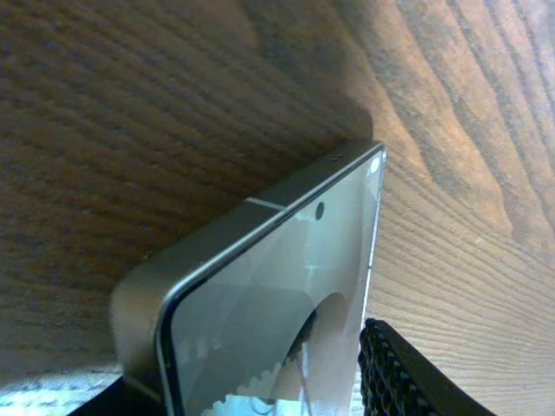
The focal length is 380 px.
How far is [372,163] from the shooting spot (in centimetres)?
9.9

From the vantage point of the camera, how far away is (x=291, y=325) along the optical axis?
8.7 cm

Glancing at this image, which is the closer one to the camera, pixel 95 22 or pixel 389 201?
pixel 95 22

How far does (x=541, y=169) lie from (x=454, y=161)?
71 mm

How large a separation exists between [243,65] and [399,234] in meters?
0.080

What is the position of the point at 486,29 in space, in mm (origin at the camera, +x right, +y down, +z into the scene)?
(64, -55, 113)

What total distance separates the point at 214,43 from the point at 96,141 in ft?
0.094

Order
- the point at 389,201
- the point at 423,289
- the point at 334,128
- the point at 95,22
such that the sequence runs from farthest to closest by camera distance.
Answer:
the point at 423,289 → the point at 389,201 → the point at 334,128 → the point at 95,22

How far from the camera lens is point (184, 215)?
8.3 centimetres

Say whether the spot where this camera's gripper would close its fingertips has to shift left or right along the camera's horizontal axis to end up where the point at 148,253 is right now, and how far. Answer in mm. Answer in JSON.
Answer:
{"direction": "left", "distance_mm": 29}

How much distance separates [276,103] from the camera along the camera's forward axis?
8.4 cm

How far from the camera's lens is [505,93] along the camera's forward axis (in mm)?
131

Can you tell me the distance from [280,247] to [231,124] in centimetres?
2.8

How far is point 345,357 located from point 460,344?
0.108 metres

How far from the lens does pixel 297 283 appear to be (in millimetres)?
84

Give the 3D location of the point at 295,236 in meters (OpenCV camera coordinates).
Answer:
(0.004, 0.006, 0.078)

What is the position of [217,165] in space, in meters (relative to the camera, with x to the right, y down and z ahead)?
(-0.013, -0.009, 0.082)

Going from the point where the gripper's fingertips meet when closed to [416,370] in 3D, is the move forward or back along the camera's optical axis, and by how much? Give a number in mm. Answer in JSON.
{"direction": "back", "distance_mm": 27}

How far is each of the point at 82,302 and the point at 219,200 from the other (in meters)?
0.035

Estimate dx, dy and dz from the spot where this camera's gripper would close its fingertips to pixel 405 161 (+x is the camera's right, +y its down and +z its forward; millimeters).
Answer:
(38, -48, 20)

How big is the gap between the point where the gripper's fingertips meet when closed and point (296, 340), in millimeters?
6

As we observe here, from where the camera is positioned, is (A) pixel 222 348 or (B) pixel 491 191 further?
(B) pixel 491 191

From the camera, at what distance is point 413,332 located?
6.31 inches

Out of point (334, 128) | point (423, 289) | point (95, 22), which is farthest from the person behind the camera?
point (423, 289)

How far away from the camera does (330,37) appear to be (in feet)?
0.279

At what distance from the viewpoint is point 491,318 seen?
20.5cm

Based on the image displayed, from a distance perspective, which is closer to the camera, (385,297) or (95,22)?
(95,22)
